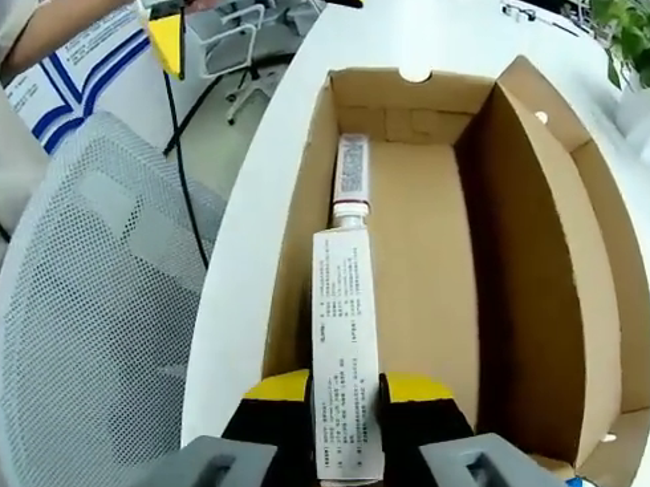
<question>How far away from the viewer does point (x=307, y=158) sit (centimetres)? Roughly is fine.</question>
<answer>17 centimetres.</answer>
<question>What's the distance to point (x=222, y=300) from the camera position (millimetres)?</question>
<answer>Point (x=222, y=300) sits about 225 millimetres away.</answer>
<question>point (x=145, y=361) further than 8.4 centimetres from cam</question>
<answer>yes</answer>
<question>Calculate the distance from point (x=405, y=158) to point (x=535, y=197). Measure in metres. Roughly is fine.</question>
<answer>Somewhere around 0.14 metres.</answer>
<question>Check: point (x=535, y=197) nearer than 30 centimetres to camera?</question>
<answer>yes</answer>
